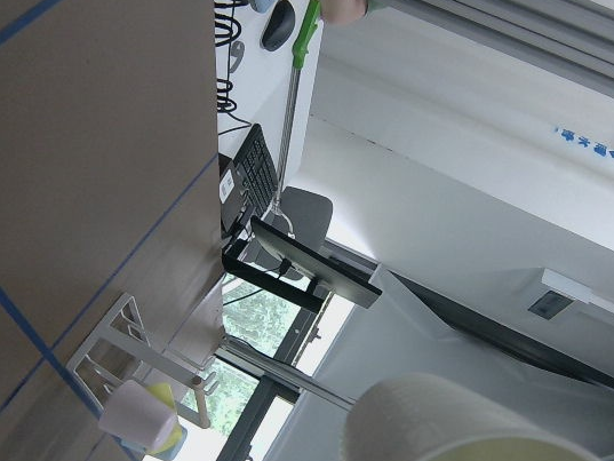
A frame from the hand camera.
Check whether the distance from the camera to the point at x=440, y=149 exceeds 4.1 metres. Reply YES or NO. NO
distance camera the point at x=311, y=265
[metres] about 1.194 metres
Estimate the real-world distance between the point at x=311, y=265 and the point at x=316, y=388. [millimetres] about 440 millimetres
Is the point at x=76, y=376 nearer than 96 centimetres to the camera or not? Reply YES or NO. YES
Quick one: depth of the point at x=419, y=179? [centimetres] about 248.5 centimetres
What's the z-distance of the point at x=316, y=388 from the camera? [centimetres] about 145.5 centimetres
